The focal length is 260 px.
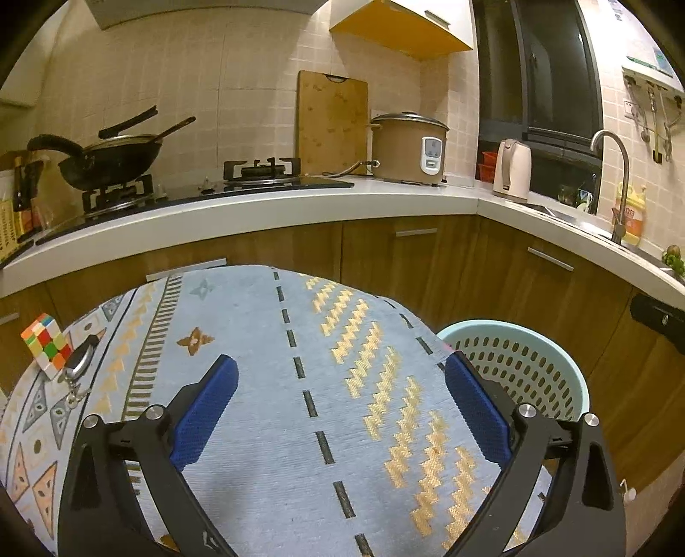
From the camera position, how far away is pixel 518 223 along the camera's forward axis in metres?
0.567

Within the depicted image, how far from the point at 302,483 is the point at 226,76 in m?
1.086

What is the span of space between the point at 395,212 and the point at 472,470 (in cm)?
49.1

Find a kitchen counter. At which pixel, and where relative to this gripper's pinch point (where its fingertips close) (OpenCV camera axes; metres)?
(299, 201), offset (-0.071, -0.172, 0.290)

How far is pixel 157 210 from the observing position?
351mm

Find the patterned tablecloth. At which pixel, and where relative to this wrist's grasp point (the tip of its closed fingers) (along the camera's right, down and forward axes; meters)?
[257, 325], offset (-0.092, 0.010, 0.139)

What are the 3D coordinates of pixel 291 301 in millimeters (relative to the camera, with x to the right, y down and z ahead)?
(-60, 21, 308)

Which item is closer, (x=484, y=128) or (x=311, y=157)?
(x=311, y=157)

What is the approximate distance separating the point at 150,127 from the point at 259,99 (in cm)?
41.4

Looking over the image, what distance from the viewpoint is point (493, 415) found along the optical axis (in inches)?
2.61

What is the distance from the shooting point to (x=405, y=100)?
3.373ft

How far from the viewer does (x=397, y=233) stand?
0.568 m

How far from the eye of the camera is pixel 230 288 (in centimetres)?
32.8

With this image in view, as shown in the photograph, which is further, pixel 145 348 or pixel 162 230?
pixel 162 230

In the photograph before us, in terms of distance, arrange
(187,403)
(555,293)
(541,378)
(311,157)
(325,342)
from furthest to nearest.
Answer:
1. (311,157)
2. (555,293)
3. (541,378)
4. (325,342)
5. (187,403)

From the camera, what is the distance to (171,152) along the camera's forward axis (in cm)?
68.6

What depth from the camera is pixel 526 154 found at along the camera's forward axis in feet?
2.399

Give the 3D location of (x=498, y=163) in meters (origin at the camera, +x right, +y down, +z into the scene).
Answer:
(0.608, -0.466, 0.812)

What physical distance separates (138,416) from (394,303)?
30.5 cm
